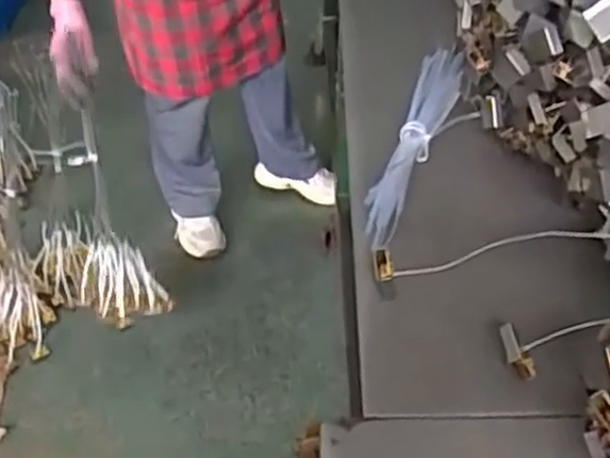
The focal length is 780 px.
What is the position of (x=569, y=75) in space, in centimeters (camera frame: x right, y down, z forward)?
(25.0, -14.6, 72.6)

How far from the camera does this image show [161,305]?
59.19 inches

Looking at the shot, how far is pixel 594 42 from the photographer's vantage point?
685 mm

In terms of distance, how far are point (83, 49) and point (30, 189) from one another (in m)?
0.79

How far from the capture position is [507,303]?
0.68 meters

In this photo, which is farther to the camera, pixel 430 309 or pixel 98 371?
pixel 98 371

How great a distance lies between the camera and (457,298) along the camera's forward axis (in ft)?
2.25

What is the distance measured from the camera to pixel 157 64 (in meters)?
1.58

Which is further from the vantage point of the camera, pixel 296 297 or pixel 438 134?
pixel 296 297

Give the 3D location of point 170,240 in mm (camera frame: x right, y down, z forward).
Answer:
(-320, 27, 1869)

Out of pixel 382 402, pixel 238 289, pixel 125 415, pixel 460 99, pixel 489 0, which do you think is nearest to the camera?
pixel 382 402

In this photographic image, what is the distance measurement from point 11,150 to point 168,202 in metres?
0.45

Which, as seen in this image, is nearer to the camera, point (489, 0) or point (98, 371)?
point (489, 0)

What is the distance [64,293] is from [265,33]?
713mm

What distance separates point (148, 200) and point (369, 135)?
1.02 metres

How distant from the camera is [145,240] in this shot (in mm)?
1875

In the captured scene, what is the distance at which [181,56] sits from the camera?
1.53 meters

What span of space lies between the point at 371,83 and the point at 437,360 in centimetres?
49.7

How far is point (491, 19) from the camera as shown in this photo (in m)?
0.80

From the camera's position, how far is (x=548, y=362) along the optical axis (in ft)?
2.14

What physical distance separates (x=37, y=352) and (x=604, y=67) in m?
1.27

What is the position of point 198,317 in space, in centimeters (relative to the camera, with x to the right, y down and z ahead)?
(-23.2, 19.4, 170.3)

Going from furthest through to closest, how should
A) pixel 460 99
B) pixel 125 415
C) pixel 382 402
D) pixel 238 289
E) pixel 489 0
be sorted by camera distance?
pixel 238 289 > pixel 125 415 > pixel 460 99 > pixel 489 0 > pixel 382 402
